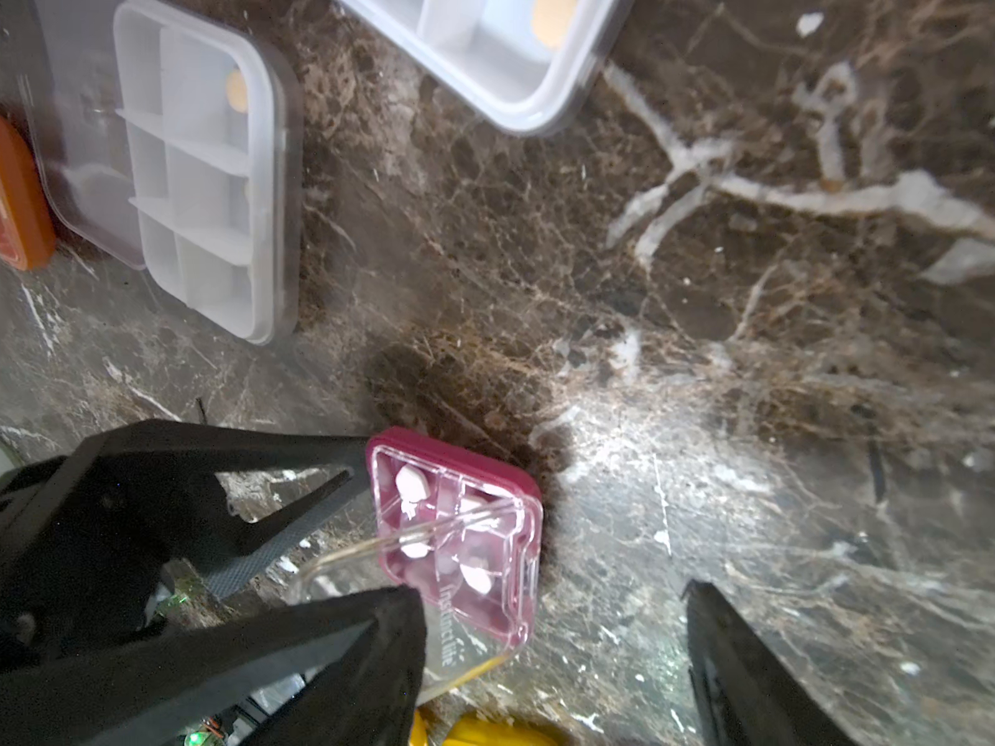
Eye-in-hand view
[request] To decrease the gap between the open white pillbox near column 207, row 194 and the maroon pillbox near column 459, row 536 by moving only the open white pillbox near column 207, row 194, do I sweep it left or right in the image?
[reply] right
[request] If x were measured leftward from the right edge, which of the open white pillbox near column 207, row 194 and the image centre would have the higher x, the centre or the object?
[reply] the object
